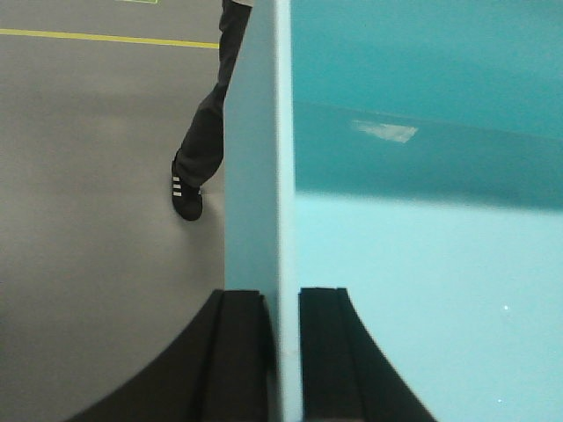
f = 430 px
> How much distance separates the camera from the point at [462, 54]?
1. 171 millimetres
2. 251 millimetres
2
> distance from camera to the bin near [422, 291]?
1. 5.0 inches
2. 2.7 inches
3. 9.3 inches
3
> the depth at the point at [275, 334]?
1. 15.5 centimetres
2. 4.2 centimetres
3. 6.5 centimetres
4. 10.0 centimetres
4
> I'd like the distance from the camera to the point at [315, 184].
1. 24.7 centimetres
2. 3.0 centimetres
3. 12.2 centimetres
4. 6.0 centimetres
1
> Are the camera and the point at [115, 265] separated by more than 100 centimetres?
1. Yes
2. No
1
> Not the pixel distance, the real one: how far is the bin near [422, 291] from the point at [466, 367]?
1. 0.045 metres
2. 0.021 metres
1
